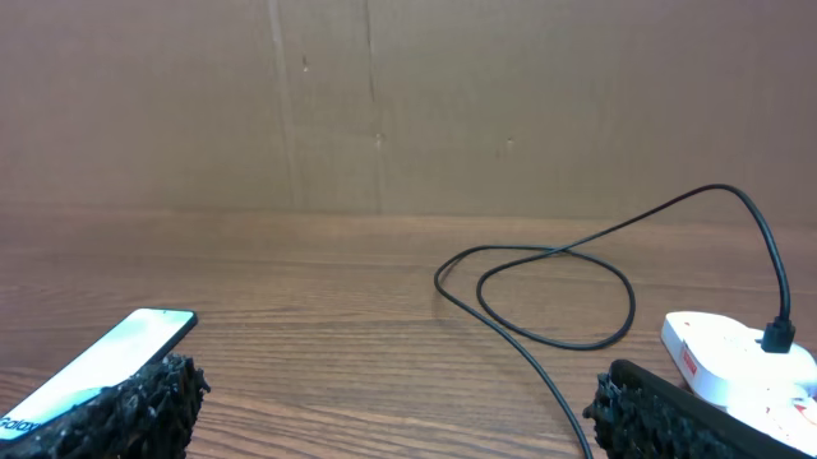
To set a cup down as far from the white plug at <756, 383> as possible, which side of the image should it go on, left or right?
left
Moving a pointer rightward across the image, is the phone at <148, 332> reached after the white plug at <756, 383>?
no
